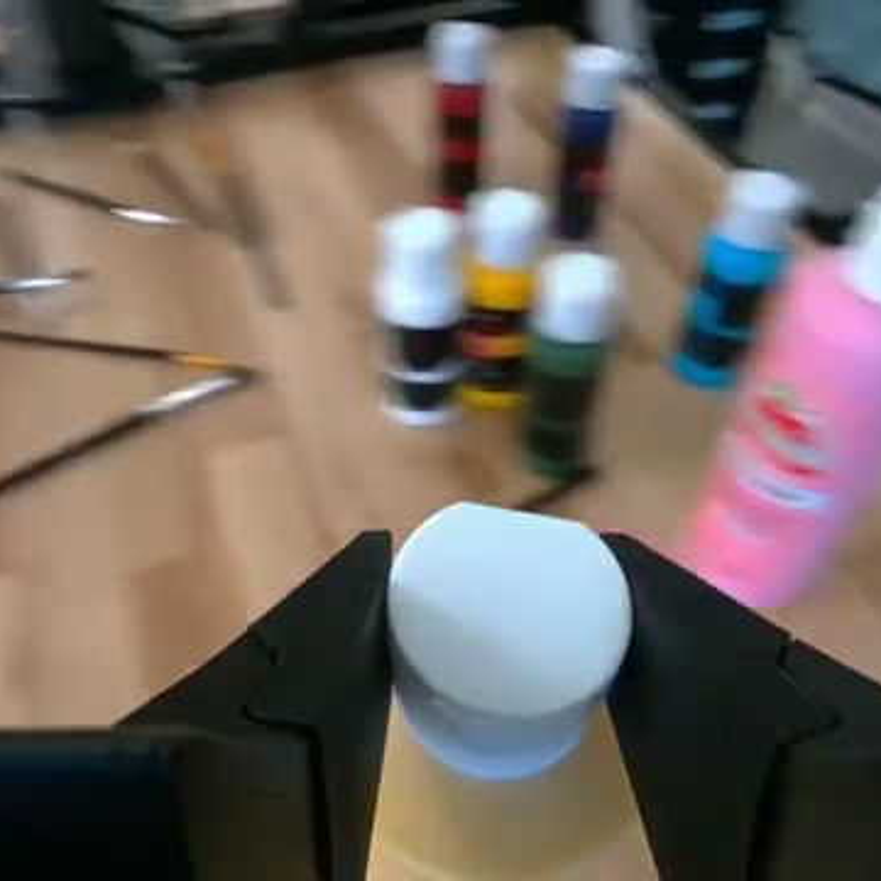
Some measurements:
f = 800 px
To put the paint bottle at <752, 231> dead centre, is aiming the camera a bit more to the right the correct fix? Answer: yes
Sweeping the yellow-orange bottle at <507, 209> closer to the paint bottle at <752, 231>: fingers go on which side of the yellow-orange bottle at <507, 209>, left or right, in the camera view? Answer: left
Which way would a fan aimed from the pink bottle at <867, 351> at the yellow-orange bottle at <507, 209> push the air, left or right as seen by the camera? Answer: left
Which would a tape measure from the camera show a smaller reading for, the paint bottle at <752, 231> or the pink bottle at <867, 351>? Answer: the pink bottle
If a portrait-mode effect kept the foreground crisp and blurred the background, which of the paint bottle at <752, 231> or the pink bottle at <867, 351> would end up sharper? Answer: the pink bottle
